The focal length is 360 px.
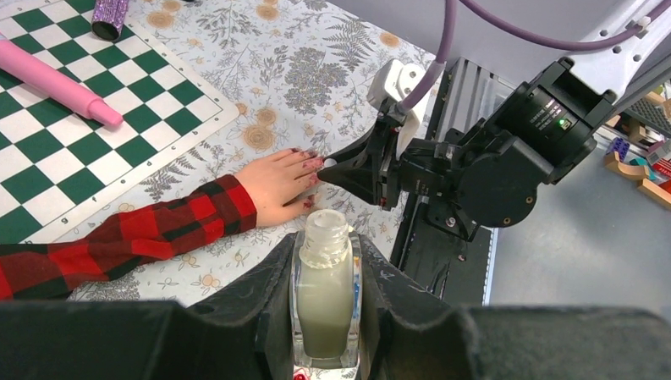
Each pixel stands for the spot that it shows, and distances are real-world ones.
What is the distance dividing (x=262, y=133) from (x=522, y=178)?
0.365 m

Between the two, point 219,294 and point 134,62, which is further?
point 134,62

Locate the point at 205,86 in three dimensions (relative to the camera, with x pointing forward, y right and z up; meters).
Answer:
(0.539, -0.194, 0.153)

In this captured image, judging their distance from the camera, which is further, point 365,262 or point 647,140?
point 647,140

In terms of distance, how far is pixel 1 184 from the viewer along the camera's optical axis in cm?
39.6

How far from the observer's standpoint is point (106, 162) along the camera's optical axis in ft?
1.450

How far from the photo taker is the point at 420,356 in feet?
0.160

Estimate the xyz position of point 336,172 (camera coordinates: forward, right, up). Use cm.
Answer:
(41.7, 0.1, 2.0)

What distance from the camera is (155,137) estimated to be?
47.7cm

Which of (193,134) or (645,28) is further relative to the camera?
(193,134)

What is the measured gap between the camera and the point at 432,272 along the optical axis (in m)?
0.494

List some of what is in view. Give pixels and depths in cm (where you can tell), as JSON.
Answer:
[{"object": "small square clear-glass bottle", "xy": [325, 314]}, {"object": "green-and-white checkered mat", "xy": [57, 151], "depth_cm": 43.1}, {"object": "small dark-red nails", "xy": [309, 161], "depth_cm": 49.8}, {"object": "red-and-black plaid sleeve", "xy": [134, 238], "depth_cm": 36.5}, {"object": "floral-print table cover", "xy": [310, 65], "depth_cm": 62.5}, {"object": "pink plastic cylinder", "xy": [44, 76], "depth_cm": 44.0}]

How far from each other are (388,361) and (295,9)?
73.0cm

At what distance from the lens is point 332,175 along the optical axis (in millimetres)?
425

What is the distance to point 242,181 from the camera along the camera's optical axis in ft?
1.426

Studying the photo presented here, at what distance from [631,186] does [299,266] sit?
0.848 m

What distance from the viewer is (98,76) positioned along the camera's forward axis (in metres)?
0.496

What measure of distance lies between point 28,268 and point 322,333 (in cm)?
35.2
